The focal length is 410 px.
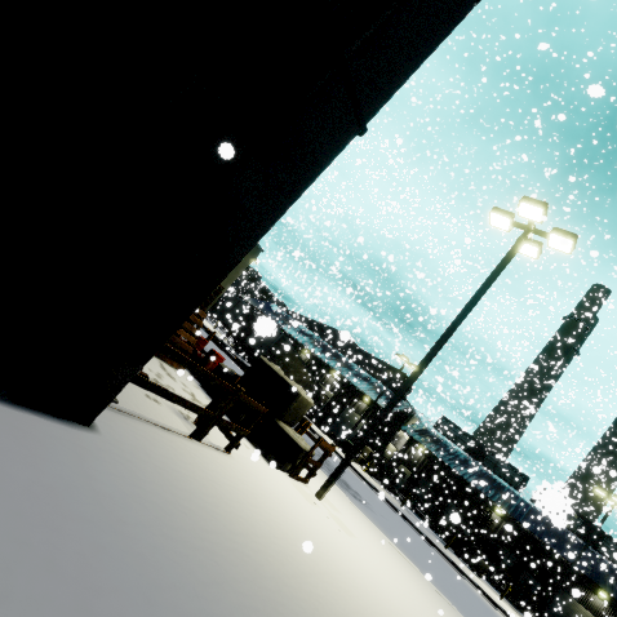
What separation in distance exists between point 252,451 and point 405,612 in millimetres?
4676

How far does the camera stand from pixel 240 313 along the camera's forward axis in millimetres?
38996

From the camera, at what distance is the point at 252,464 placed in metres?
8.81

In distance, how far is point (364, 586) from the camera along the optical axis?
7.50 m

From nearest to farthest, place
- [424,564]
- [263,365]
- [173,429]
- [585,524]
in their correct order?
1. [173,429]
2. [263,365]
3. [424,564]
4. [585,524]

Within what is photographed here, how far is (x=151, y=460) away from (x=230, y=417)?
686 cm

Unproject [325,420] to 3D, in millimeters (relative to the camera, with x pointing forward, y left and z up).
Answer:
(47560, -1856, -12729)

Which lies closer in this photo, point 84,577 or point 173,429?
point 84,577

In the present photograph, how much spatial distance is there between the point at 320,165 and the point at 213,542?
4.52m

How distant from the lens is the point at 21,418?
12.2 ft

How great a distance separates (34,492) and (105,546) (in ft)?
2.22

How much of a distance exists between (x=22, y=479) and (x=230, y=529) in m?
2.79

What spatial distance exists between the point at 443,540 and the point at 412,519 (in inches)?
439

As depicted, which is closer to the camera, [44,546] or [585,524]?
[44,546]

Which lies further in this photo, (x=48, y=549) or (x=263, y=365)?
(x=263, y=365)

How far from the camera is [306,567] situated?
19.9 ft

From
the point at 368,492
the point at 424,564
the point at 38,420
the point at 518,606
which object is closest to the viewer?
the point at 38,420

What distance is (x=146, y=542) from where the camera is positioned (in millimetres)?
3598

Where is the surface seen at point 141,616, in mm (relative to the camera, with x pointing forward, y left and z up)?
(2871, 1164, -2129)

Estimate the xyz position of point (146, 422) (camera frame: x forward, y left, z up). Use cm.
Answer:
(606, 241, -169)

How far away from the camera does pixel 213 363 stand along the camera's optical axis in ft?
43.6

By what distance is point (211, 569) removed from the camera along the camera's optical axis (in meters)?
4.04

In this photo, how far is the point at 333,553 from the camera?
782cm
